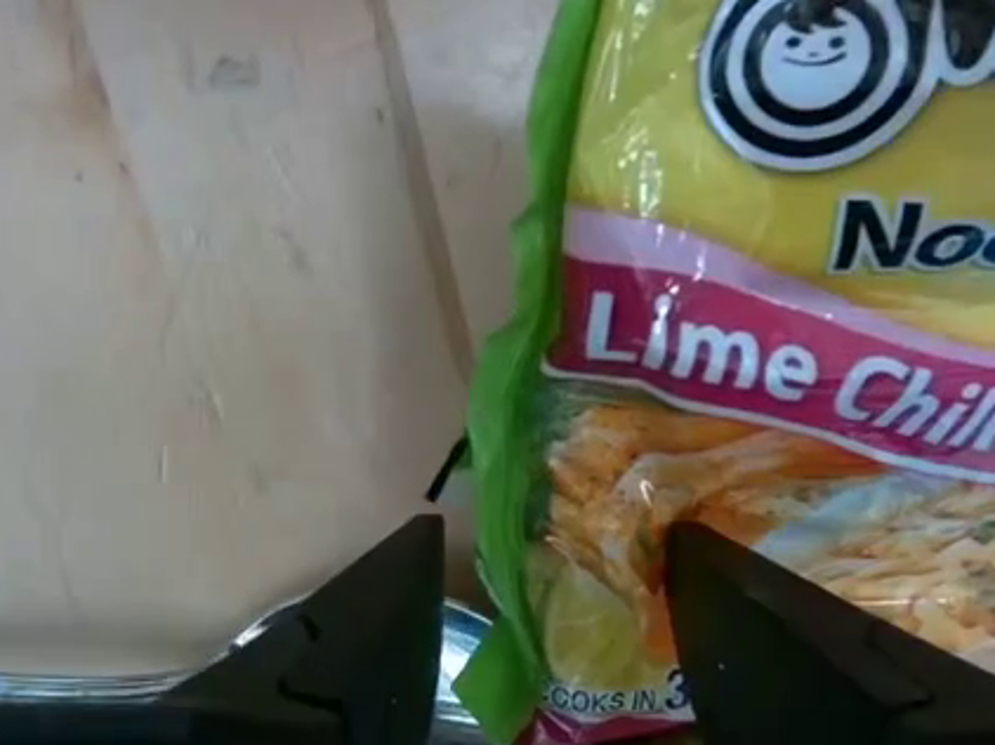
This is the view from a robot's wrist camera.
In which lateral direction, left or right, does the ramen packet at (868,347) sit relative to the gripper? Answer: right
